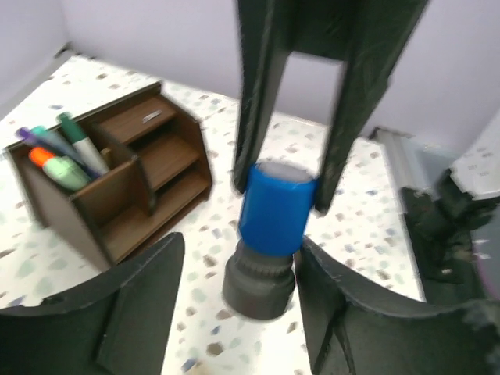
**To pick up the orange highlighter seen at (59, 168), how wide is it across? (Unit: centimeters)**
2.3 cm

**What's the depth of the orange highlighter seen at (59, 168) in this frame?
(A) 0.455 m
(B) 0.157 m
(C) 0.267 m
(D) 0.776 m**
(C) 0.267 m

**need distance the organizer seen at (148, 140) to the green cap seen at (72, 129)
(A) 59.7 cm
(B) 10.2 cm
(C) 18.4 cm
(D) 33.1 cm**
(B) 10.2 cm

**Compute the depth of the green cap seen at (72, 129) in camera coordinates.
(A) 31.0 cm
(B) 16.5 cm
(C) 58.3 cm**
(A) 31.0 cm

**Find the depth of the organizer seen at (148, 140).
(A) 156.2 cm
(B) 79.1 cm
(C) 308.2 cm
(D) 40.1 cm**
(D) 40.1 cm

